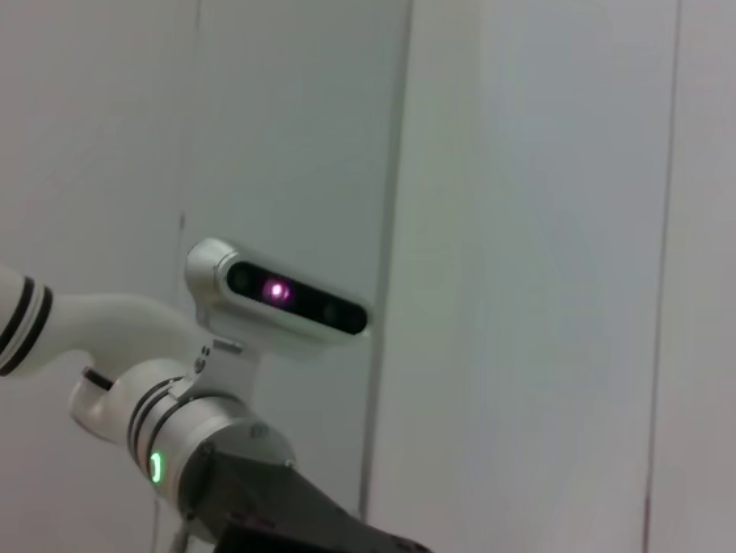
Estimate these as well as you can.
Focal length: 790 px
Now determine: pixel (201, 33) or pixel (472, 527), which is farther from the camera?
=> pixel (201, 33)
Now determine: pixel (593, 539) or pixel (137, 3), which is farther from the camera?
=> pixel (137, 3)
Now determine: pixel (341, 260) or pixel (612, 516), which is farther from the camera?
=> pixel (341, 260)
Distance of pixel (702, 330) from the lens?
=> 24.8 inches
